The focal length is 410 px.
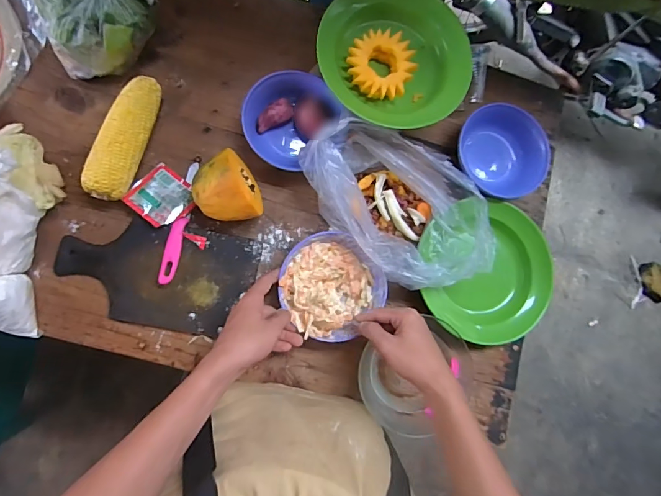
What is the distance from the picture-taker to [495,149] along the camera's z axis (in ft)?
2.348

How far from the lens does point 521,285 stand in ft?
2.177

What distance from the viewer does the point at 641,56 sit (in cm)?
156.6

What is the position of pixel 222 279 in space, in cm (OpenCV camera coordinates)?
(-15.3, 4.2, 57.1)

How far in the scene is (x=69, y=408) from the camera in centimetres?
128.2

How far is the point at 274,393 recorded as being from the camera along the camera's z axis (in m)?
0.516

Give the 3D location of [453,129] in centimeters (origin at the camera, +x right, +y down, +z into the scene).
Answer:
(20.6, -20.1, 68.4)

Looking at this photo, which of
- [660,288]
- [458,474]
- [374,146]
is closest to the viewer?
[458,474]

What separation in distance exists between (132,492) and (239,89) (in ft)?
1.752

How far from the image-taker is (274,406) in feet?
1.605

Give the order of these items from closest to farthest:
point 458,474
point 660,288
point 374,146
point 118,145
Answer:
point 458,474 < point 118,145 < point 374,146 < point 660,288

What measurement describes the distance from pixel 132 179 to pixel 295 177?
0.232 m

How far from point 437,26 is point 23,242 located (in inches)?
24.99

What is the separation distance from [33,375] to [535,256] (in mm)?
1335

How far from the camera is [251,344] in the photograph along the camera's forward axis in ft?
1.497

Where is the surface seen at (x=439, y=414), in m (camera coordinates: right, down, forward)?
(0.115, 0.175, 0.448)

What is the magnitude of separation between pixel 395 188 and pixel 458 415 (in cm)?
33.2

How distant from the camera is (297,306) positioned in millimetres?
554

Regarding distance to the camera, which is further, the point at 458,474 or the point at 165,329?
the point at 165,329

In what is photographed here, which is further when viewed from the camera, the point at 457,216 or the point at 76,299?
the point at 457,216

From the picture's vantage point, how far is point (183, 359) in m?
0.563

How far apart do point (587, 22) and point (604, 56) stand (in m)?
0.142

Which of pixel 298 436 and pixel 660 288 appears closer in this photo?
pixel 298 436
